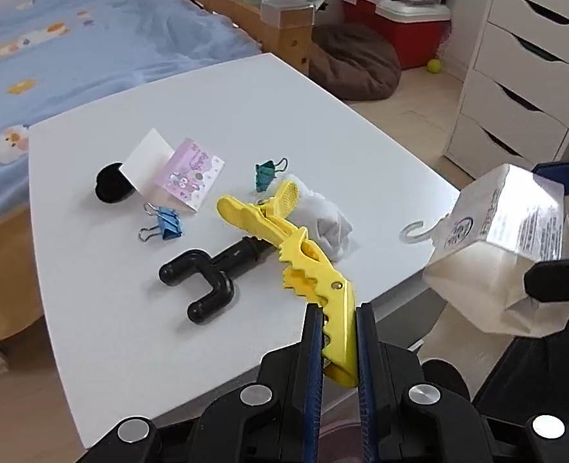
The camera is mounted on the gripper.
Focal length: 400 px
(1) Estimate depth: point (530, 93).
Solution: 81.5 cm.
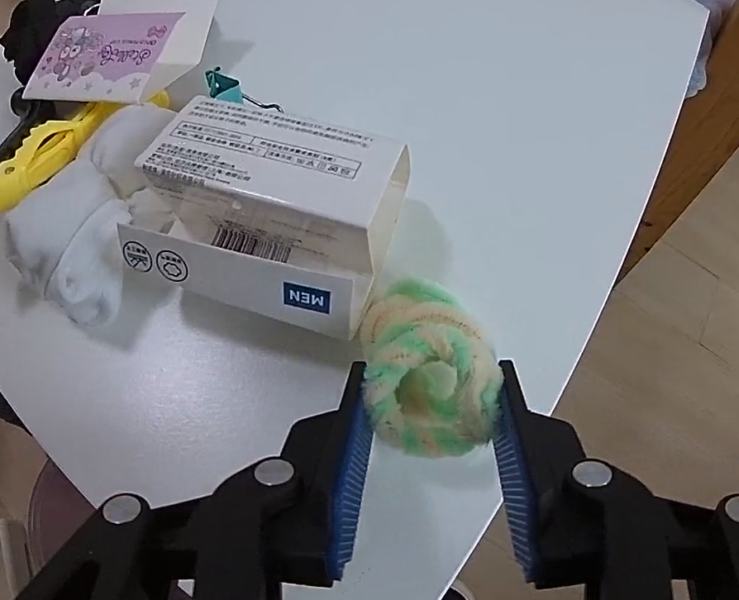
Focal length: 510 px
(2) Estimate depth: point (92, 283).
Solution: 13.2 cm.
